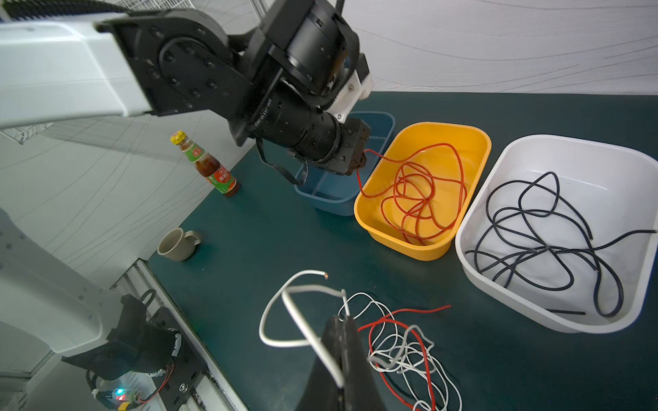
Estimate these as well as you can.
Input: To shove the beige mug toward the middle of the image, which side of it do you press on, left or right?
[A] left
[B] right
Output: [A] left
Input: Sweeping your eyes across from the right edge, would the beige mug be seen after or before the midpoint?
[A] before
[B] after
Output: [B] after
